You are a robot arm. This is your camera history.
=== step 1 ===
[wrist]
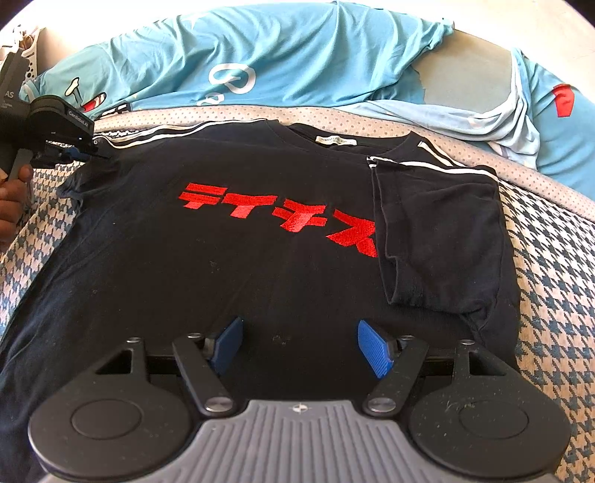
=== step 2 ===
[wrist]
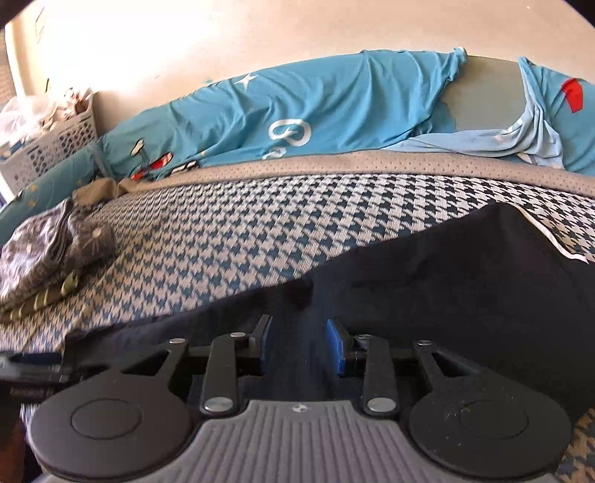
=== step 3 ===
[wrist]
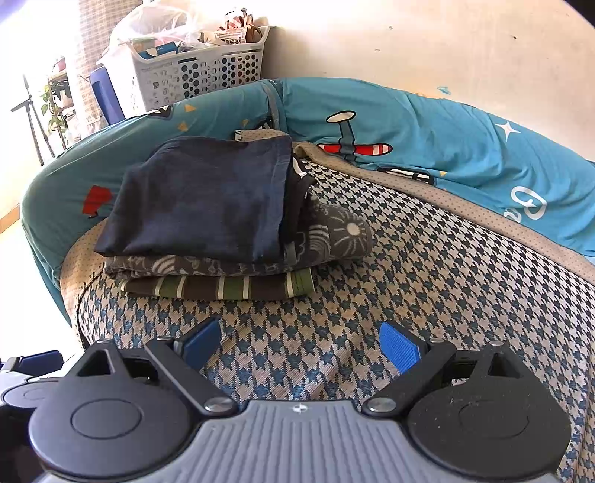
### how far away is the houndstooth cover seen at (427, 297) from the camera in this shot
It's 30.2 cm away.

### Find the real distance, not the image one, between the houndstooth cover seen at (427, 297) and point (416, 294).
Roughly 1.5 cm in a straight line.

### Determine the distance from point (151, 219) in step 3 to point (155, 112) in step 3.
My estimate is 26.2 cm.

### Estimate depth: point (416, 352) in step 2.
It's roughly 8.0 cm from the lens.

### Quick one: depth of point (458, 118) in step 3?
About 38.2 cm from the camera.

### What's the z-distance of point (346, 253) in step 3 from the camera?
It's about 31.3 cm away.

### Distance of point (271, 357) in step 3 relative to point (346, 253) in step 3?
Around 14.2 cm.

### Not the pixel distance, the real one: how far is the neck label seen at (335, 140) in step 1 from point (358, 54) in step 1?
Estimated: 12.5 cm.

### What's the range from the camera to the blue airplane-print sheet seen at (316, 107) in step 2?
36.4 cm or so.

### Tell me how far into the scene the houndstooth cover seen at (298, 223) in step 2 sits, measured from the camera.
It's about 30.0 cm away.

